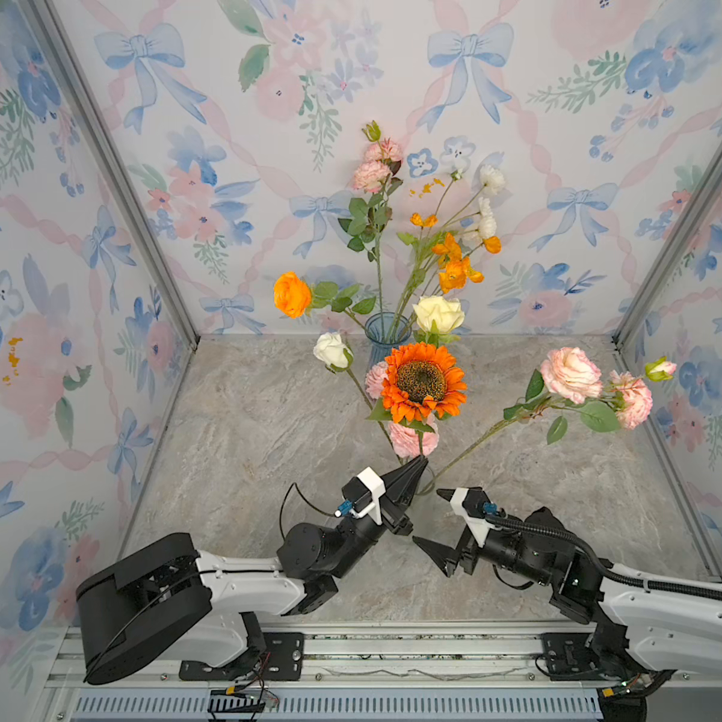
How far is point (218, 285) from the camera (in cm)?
113.6
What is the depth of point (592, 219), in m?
1.006
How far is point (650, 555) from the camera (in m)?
0.872
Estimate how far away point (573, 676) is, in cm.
73.4
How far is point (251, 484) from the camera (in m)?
0.963
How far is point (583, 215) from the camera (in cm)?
99.3
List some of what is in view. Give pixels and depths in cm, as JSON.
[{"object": "large orange ranunculus stem", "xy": [295, 298], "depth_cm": 72.0}, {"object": "white flower stem", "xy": [483, 222], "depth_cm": 86.4}, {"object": "orange poppy flower stem", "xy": [455, 269], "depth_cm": 83.4}, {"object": "pink rose flower stem", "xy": [367, 216], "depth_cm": 89.0}]
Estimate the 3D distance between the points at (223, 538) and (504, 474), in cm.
59.7
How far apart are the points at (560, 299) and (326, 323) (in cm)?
62.4
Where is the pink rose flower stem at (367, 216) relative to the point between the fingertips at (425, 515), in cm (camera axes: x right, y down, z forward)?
-10.0, -55.0, 14.4
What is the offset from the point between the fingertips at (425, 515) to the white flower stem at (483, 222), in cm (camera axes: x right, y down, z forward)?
12.3, -52.8, 11.8
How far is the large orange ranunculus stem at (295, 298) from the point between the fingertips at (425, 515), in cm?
41.4
